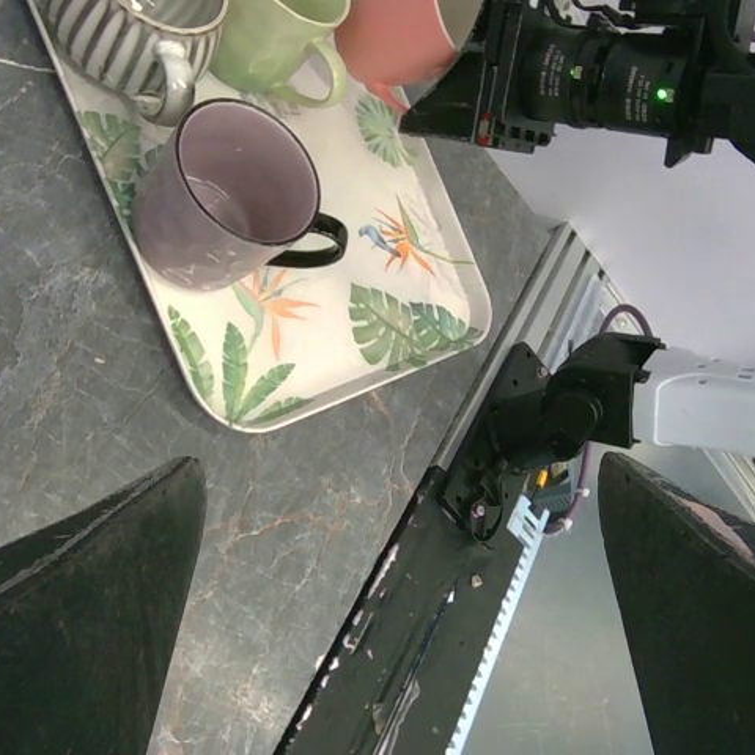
### For an arm entering from the left edge of the camera's view, which of the green mug near (269, 35) or the pink mug near (403, 38) is first in line?
[a] the green mug
[b] the pink mug
[a]

### If this image were shown on a transparent display and viewed from its front, is the green mug near (269, 35) to the right or left of the pink mug near (403, 38)?
[a] left
[b] right
[a]

